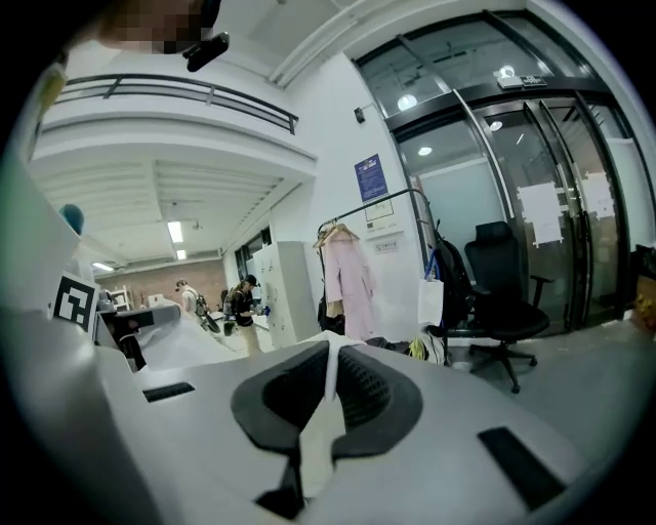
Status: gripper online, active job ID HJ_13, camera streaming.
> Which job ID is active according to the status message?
The active job ID is HJ_13.
> How far back from the lens is the spot at (369, 307) in feet? Format: JSON
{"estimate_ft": 4.6}
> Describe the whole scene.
A fisheye view shows a bright indoor workspace with white walls, an upper balcony with a railing, and glass doors on the right. Clothes hang on a rail near the middle, with an office chair beside it. People stand in the background on the left, and the gripper fills the foreground.
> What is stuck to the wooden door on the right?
The door on the right is glass with a dark frame, not wooden, and it has white paper stuck to it.
> What's the distance from my viewpoint to the pink garment at (349, 283) in feet? Format: JSON
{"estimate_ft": 4.1}
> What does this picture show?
It shows a wide-angle view from a gripper of a white-walled workspace with hanging clothes, an office chair, glass doors and people in the background.
> In three-dimensional space, how far apart are the spot at (464, 258) and the pink garment at (349, 283) in feet? Format: JSON
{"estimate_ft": 4.2}
